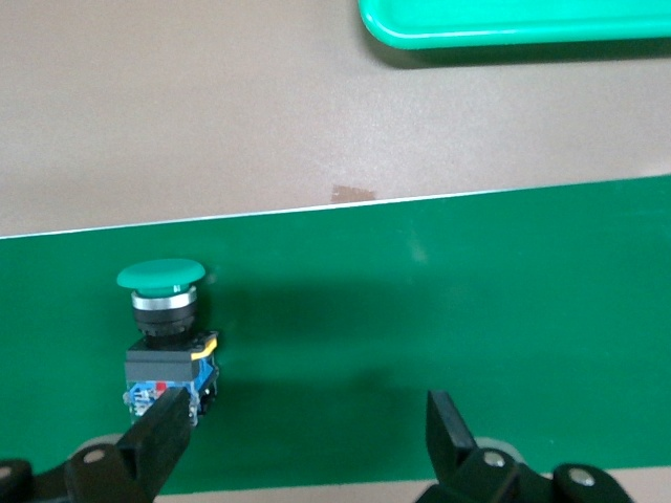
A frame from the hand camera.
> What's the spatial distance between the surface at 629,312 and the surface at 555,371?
Just about 5 centimeters.
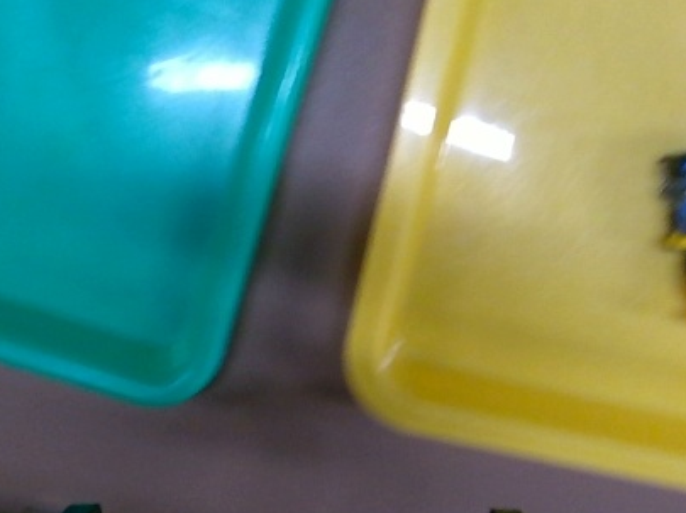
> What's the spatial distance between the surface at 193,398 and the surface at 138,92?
Just about 14 centimeters.
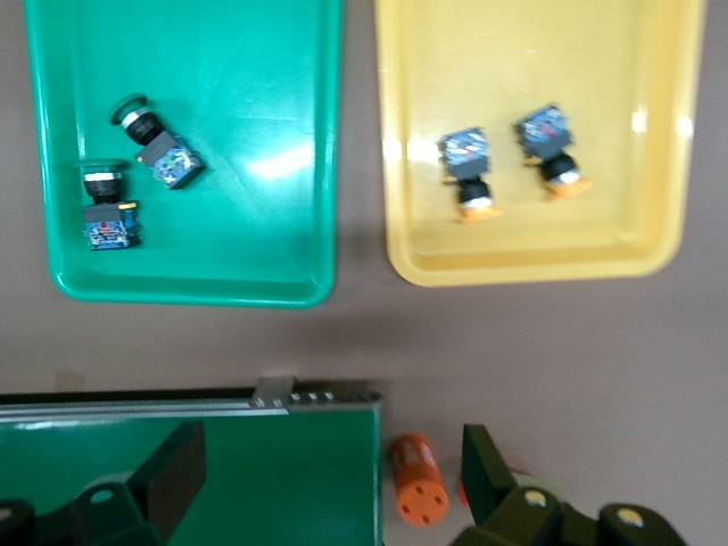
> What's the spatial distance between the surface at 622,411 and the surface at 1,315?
Just about 63 centimeters.
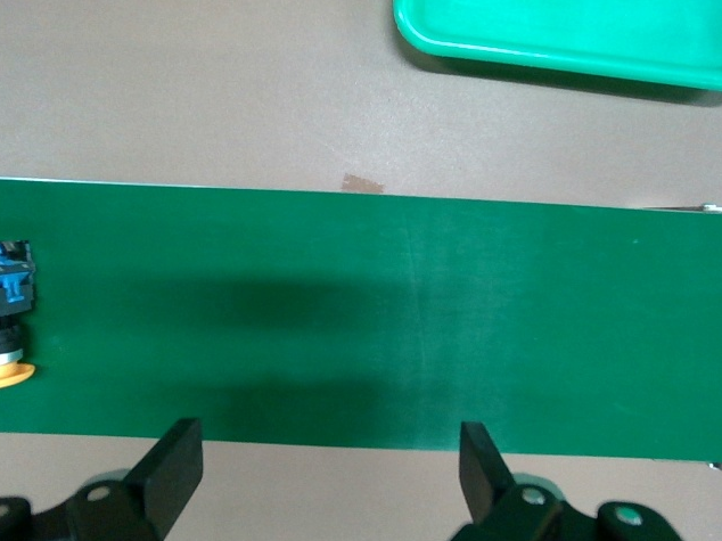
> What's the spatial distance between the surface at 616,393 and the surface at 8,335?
Just about 34 centimeters.
